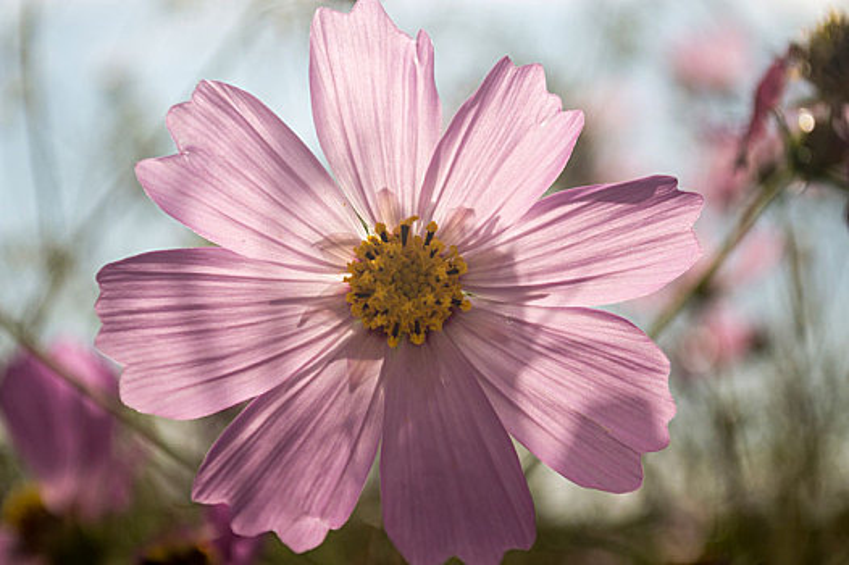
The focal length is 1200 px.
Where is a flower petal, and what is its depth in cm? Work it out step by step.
Pixel: (210, 328)
Edges: (97, 338), (349, 322)
Apparent span = √((349 - 97)² + (338 - 322)²) = 253 px
True span ≈ 2.8 cm
Depth = focal length · true span / apparent span = 1200 · 2.8 / 253 = 13.3 cm
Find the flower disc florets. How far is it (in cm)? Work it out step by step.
Pixel: (405, 283)
Edges: (347, 272), (467, 299)
Apparent span = √((467 - 347)² + (299 - 272)²) = 123 px
True span ≈ 1.5 cm
Depth = focal length · true span / apparent span = 1200 · 1.5 / 123 = 14.6 cm
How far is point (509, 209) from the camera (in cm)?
14.0
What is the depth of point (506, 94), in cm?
13.6
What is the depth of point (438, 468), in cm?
13.6
